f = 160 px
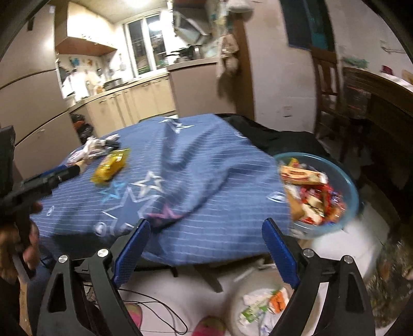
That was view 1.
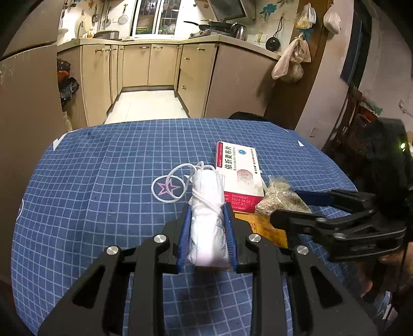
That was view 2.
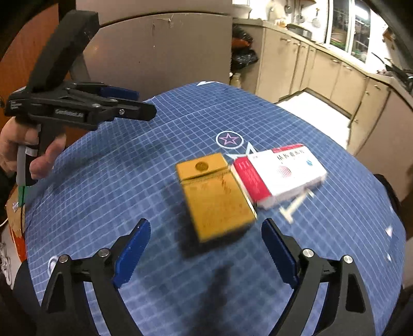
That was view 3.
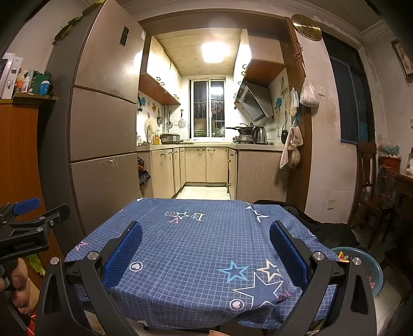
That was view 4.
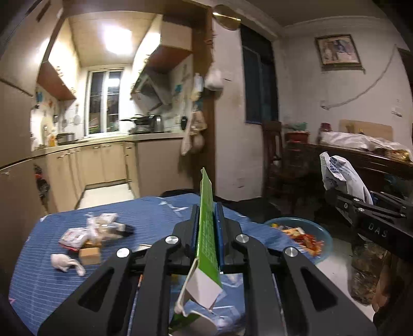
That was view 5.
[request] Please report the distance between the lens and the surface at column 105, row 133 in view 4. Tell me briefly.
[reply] Somewhere near 697 millimetres.
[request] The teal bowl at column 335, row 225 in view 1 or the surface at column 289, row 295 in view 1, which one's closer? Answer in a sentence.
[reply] The teal bowl at column 335, row 225 in view 1 is closer.
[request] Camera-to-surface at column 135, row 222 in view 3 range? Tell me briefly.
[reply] I'd say 169 millimetres.
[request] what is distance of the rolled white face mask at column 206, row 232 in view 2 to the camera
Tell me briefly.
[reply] Close to 101 millimetres.
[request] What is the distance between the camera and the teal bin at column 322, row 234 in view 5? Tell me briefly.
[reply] It's roughly 547 millimetres from the lens.
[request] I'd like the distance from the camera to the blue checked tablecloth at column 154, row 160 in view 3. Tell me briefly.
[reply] I'd estimate 228 millimetres.
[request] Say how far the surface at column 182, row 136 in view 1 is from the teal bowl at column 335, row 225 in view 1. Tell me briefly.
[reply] Somewhere around 547 millimetres.
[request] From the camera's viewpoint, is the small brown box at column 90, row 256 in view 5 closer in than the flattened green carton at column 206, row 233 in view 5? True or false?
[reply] false
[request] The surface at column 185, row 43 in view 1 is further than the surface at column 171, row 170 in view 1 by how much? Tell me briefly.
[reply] I'd say 1837 millimetres.
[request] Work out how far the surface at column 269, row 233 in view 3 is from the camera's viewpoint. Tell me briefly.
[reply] It's 97 millimetres away.
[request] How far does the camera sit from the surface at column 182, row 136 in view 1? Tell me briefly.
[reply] Roughly 544 millimetres.
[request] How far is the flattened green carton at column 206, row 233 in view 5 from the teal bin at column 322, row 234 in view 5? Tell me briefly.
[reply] Approximately 750 millimetres.
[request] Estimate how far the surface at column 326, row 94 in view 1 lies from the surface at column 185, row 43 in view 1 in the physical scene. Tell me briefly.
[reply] Somewhere around 2601 millimetres.
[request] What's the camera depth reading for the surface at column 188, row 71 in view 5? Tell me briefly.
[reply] 1381 millimetres or so.
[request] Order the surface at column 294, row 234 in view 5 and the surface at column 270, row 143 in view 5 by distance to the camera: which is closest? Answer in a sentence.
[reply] The closer one is the surface at column 294, row 234 in view 5.
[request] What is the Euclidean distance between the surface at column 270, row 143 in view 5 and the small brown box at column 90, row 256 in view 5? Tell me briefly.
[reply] About 1752 millimetres, straight-line.
